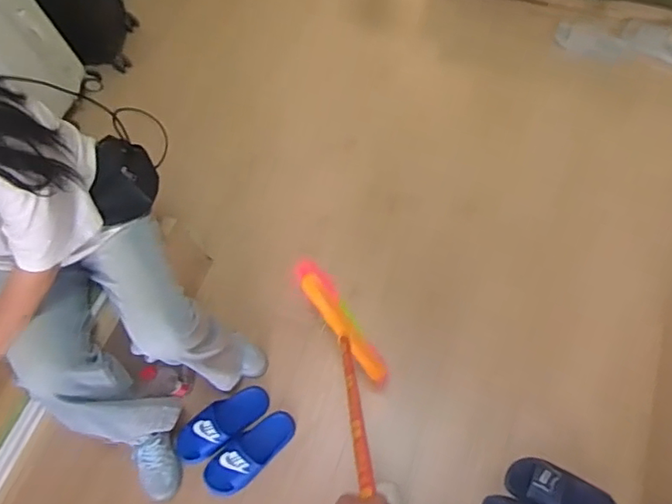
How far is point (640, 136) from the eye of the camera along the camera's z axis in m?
2.220

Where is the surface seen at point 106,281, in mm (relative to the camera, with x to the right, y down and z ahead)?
(-527, 67, 1252)

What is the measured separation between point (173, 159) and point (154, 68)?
0.584m

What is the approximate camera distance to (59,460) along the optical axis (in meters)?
1.334

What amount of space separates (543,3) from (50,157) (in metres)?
2.015

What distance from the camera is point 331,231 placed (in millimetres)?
1800

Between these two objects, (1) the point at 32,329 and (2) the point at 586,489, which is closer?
(1) the point at 32,329

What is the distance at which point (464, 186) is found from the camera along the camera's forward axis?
2.138 m

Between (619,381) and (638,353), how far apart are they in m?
0.133

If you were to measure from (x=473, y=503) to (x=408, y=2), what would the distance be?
2.000 metres

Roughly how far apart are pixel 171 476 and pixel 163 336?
20.64 inches

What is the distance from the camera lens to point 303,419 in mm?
1577

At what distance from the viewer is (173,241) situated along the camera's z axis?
179.2 cm

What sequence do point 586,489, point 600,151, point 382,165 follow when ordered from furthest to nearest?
point 600,151
point 382,165
point 586,489

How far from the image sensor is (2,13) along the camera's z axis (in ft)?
5.343

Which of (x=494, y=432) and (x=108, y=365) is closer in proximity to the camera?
(x=108, y=365)

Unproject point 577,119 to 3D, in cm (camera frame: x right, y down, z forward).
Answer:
(104.6, -57.7, 228.3)

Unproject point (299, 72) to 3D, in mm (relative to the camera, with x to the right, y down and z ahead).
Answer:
(-163, -808, 2415)

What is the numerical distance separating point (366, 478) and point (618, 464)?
1150 millimetres

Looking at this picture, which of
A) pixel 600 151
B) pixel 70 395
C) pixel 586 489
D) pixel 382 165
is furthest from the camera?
pixel 600 151

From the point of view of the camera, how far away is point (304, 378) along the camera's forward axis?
1.617m

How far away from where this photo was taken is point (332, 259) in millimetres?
1794

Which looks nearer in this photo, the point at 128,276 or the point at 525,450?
the point at 128,276
